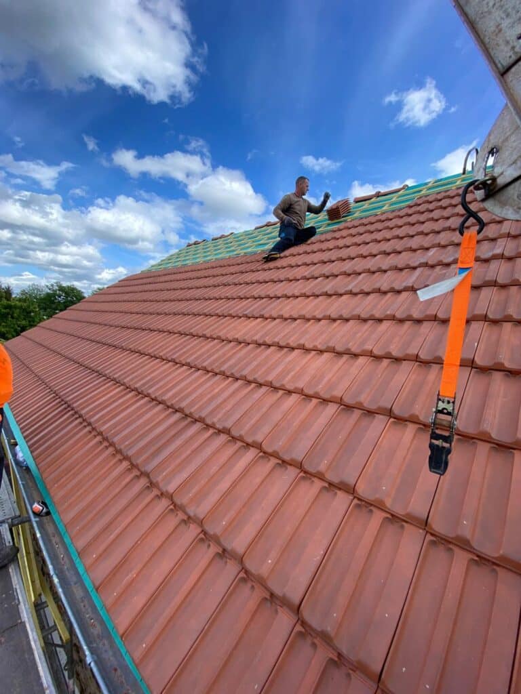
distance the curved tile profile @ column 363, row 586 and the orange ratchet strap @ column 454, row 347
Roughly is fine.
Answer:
approximately 50 cm
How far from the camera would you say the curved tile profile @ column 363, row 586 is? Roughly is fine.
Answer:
approximately 67 cm
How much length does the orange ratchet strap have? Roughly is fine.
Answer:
approximately 57 cm
